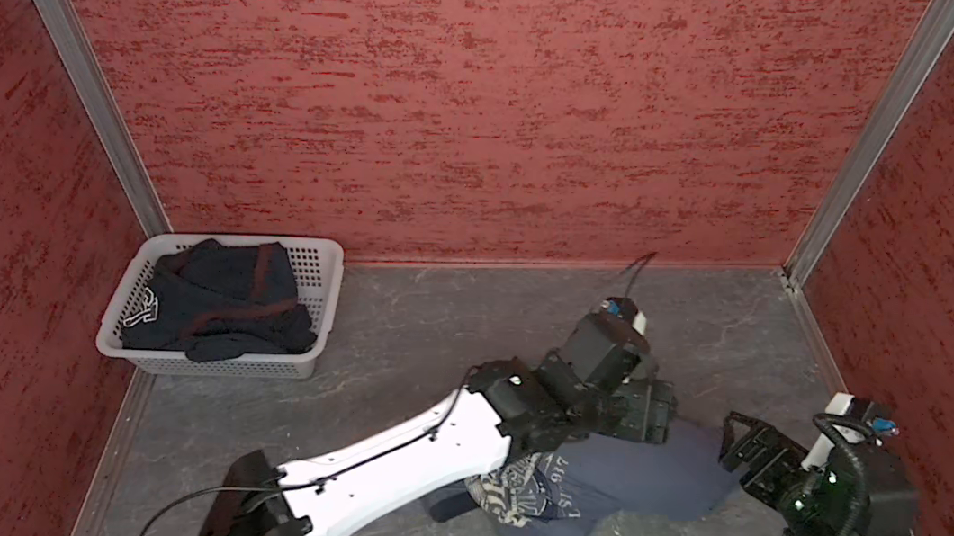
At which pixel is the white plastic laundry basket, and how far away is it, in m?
(211, 304), 1.070 m
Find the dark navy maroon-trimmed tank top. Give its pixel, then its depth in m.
(211, 301), 1.075 m
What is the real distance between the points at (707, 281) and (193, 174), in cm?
95.3
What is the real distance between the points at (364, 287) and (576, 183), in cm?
42.7
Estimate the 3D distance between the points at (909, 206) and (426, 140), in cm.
74.9
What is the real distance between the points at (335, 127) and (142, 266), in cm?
41.1
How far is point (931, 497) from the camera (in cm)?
92.9
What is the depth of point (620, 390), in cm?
68.1
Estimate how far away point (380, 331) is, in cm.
113.8
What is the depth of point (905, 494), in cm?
52.1
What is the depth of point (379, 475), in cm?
48.9
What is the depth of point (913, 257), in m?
0.972
